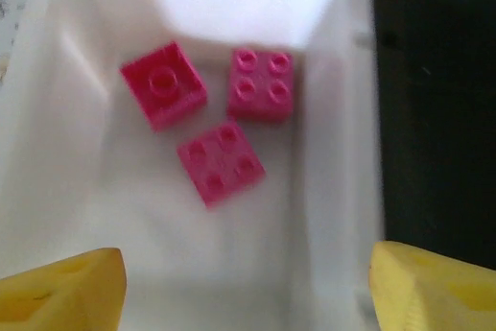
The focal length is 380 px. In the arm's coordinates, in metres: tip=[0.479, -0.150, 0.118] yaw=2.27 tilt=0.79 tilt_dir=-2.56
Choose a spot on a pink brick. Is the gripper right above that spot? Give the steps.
Pink brick: pixel (221, 162)
Going straight down, the gripper lands at: (225, 260)
Error right in the image ≈ -0.003 m
Error up in the image ≈ 0.043 m
Image right, in the arm's axes = (cos(yaw), sin(yaw)) = (cos(2.27), sin(2.27)) = (-0.644, 0.765)
Image up, in the arm's axes = (-sin(yaw), cos(yaw)) = (-0.765, -0.644)
Move = error right × image right + error up × image up = -0.003 × (-0.644, 0.765) + 0.043 × (-0.765, -0.644) = (-0.031, -0.030) m
New position = tip + move = (0.479, -0.150) + (-0.031, -0.030) = (0.448, -0.180) m
Distance to move = √((-0.031)² + (-0.030)²) = 0.043 m
Lined up (within 0.02 m)? 0.043 ≥ 0.02, so no
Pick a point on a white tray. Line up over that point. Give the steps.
White tray: pixel (259, 275)
Going straight down, the gripper lands at: (225, 260)
Error right in the image ≈ 0.016 m
Error up in the image ≈ -0.007 m
Image right, in the arm's axes = (cos(yaw), sin(yaw)) = (cos(2.27), sin(2.27)) = (-0.644, 0.765)
Image up, in the arm's axes = (-sin(yaw), cos(yaw)) = (-0.765, -0.644)
Move = error right × image right + error up × image up = 0.016 × (-0.644, 0.765) + (-0.007) × (-0.765, -0.644) = (-0.005, 0.017) m
New position = tip + move = (0.479, -0.150) + (-0.005, 0.017) = (0.474, -0.133) m
Distance to move = √((-0.005)² + 0.017²) = 0.018 m
Lined up before moving (within 0.02 m)? 0.018 < 0.02, so yes
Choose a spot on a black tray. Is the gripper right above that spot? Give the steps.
Black tray: pixel (458, 143)
Going straight down, the gripper lands at: (225, 260)
Error right in the image ≈ 0.129 m
Error up in the image ≈ 0.060 m
Image right, in the arm's axes = (cos(yaw), sin(yaw)) = (cos(2.27), sin(2.27)) = (-0.644, 0.765)
Image up, in the arm's axes = (-sin(yaw), cos(yaw)) = (-0.765, -0.644)
Move = error right × image right + error up × image up = 0.129 × (-0.644, 0.765) + 0.060 × (-0.765, -0.644) = (-0.129, 0.060) m
New position = tip + move = (0.479, -0.150) + (-0.129, 0.060) = (0.350, -0.090) m
Distance to move = √((-0.129)² + 0.060²) = 0.142 m
Lined up (within 0.02 m)? 0.142 ≥ 0.02, so no
